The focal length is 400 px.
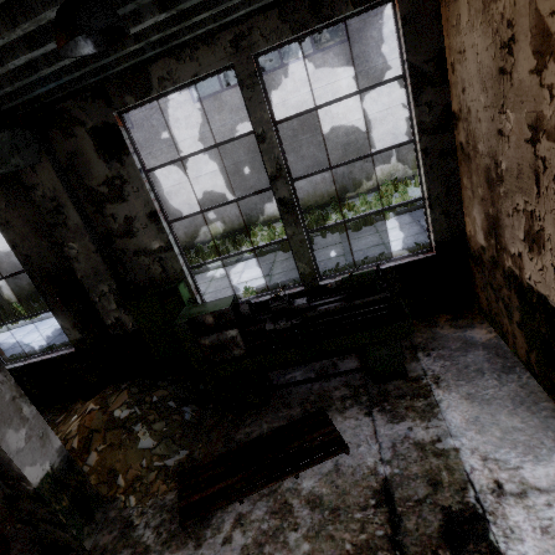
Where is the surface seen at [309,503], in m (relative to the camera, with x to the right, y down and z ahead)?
(0.32, 2.30, 3.80)

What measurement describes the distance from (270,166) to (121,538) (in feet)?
16.2

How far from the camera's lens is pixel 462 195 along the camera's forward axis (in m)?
5.59

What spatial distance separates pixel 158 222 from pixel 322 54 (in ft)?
35.3

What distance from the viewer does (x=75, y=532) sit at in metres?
3.96

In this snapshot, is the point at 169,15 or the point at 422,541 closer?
the point at 422,541

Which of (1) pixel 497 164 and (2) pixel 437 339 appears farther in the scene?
(2) pixel 437 339

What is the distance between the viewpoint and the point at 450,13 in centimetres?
465

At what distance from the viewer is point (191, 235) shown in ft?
54.4

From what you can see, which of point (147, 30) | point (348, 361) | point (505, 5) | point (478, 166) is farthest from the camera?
point (348, 361)

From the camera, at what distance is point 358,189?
15.5 meters

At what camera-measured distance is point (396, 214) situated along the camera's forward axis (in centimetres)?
1191

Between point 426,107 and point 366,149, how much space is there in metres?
10.1

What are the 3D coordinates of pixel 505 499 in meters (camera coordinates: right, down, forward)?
(1.97, 1.92, 3.29)

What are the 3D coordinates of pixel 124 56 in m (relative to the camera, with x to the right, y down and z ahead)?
(-1.74, -2.47, 4.77)

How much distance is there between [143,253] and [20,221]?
1949 mm

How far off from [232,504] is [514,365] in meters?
3.67

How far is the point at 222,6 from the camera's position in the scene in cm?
418

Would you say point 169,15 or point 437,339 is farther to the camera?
point 437,339

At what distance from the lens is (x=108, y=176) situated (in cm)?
583

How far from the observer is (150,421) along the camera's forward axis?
5.31 metres

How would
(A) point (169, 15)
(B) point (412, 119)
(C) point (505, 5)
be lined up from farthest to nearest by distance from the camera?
(B) point (412, 119)
(A) point (169, 15)
(C) point (505, 5)

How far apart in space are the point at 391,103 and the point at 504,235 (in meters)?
11.4
